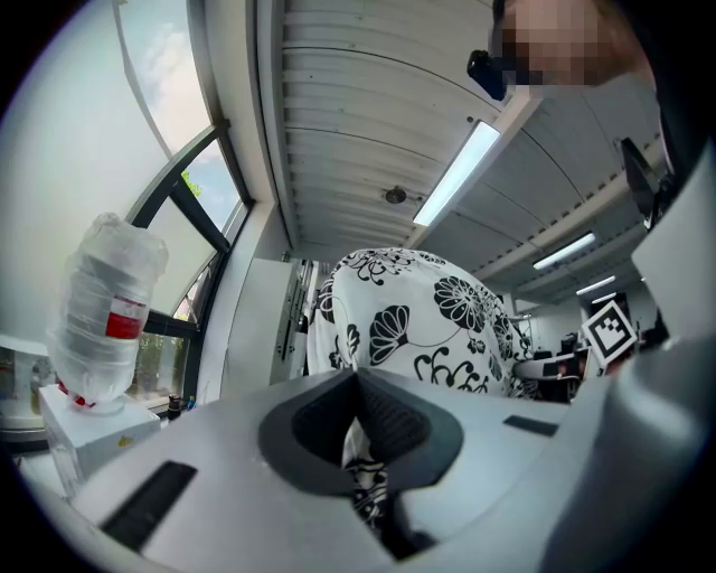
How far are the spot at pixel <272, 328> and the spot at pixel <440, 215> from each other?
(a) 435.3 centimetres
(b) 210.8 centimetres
(b) 210.8 centimetres
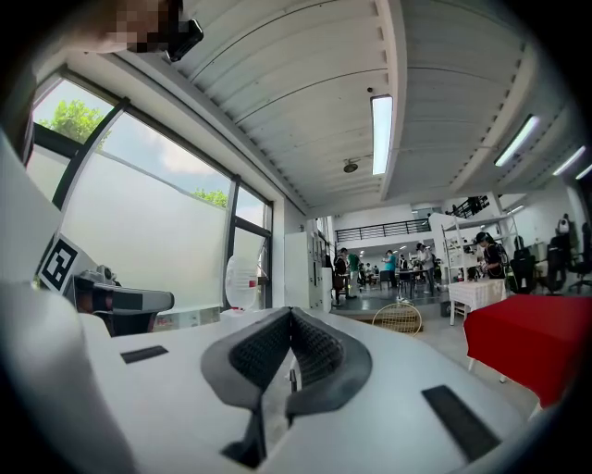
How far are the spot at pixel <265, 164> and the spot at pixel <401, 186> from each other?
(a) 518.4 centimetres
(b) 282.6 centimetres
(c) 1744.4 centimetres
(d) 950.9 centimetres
(b) 282.6 centimetres
